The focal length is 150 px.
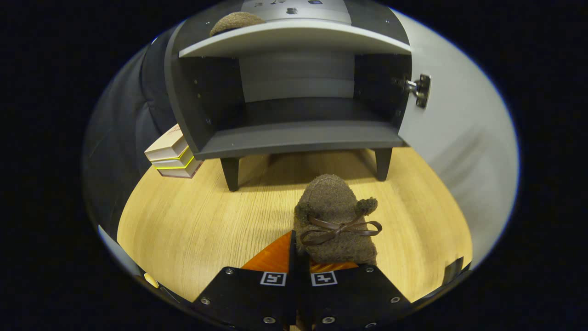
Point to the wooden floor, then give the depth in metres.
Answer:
(193, 220), 0.213 metres

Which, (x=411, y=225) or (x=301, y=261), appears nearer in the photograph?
(x=301, y=261)

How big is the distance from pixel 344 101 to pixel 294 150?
237 mm

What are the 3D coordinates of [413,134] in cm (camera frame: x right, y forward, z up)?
(15.8, 15.5, 5.8)

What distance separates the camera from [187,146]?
0.895 ft

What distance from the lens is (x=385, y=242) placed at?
0.168 meters

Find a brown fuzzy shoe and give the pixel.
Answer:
(335,216)

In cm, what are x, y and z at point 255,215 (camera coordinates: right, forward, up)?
(-6.8, 22.3, -8.0)

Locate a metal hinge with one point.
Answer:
(420, 89)

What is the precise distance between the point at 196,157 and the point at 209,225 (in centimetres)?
13.2

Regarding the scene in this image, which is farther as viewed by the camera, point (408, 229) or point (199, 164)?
point (199, 164)

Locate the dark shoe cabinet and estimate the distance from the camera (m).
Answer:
[294, 138], 0.185 m

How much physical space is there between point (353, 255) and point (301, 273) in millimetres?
39

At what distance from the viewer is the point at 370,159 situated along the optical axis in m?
0.301

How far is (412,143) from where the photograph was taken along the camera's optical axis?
6.30 inches

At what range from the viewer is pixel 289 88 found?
32.7 centimetres

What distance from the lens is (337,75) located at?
0.305 metres

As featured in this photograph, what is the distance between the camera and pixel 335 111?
0.254 m

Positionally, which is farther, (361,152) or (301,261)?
(361,152)

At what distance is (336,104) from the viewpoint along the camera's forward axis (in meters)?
0.291

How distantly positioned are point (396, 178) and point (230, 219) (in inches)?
12.58
